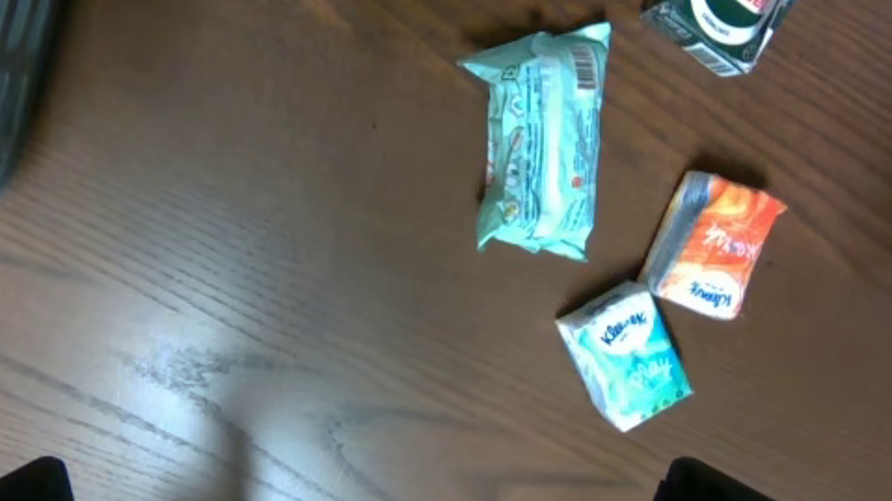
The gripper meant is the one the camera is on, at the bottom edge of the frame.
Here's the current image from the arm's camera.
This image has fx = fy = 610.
**Question:** The teal packet @ x=544, y=71 — left of the gripper or not?
**Answer:** No

**Question:** From where this photo was taken, how far away is the teal packet @ x=544, y=71? Tell me briefly.
**Answer:** Somewhere near 0.300m.

**Question:** Which direction, up or down in its own view, must the hand go to point right at the teal packet @ x=544, y=71? Tell me briefly.
**Answer:** The answer is up.

